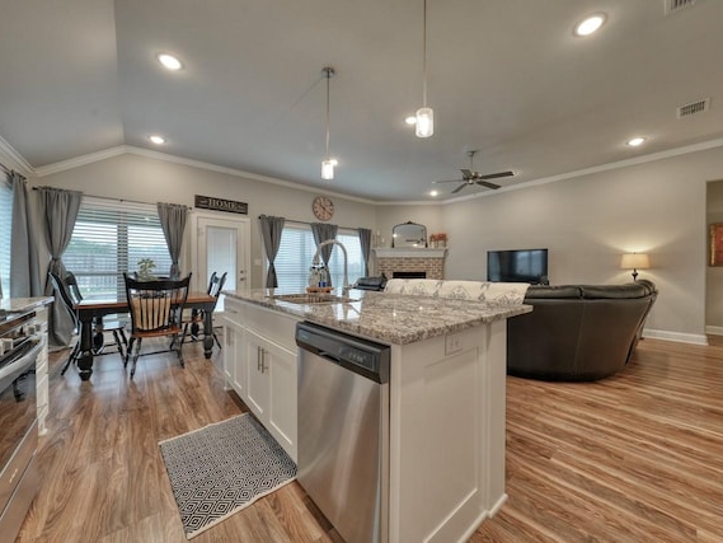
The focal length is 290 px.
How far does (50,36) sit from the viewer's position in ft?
6.92

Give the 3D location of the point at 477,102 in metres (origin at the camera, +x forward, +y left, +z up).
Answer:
(3.01, -1.22, 1.77)

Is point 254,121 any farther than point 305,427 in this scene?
Yes

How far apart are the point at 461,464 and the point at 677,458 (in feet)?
5.06

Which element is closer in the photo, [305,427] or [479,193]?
[305,427]

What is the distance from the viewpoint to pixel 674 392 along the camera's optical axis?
2479mm

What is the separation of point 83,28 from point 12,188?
249 cm

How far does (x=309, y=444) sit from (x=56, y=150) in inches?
183

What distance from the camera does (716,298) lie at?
4592 millimetres

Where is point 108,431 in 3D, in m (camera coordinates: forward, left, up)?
(2.02, 1.69, -1.08)

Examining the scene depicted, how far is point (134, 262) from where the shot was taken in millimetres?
4421

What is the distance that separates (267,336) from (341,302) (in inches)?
19.5

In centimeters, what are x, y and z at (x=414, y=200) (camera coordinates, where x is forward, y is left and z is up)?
(726, -136, 179)

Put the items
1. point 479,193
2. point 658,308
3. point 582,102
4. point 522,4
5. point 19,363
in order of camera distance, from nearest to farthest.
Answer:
point 19,363 → point 522,4 → point 582,102 → point 658,308 → point 479,193

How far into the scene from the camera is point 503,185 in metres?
5.95

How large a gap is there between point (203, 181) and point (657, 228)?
7292 mm

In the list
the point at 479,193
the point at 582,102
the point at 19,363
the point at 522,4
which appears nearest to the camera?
the point at 19,363

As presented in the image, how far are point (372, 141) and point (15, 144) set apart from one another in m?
3.95

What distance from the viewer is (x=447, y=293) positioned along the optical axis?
3.09m

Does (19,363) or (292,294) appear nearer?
(19,363)

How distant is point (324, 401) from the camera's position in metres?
1.23

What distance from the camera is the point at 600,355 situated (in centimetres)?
271

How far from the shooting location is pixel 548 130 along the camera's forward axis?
3.62m
